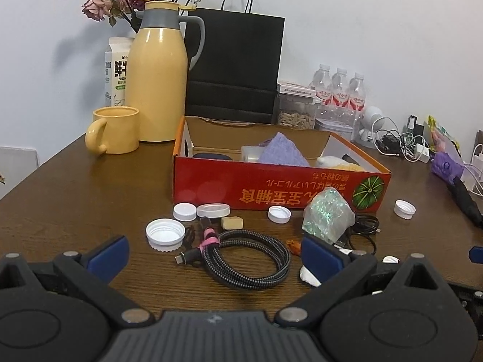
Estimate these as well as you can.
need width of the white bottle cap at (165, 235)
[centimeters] approximately 3.9 cm
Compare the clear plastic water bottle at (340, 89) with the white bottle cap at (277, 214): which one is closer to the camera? the white bottle cap
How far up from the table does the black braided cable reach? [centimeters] approximately 2.0 cm
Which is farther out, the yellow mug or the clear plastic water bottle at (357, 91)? the clear plastic water bottle
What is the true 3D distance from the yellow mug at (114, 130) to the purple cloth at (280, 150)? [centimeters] approximately 30.4 cm
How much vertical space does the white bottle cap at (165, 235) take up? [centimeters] approximately 1.8 cm
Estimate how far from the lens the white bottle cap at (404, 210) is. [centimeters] approximately 36.6 cm
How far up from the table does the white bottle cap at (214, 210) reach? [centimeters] approximately 2.4 cm
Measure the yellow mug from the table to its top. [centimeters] approximately 7.7 cm
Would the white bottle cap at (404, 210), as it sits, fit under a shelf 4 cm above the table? yes
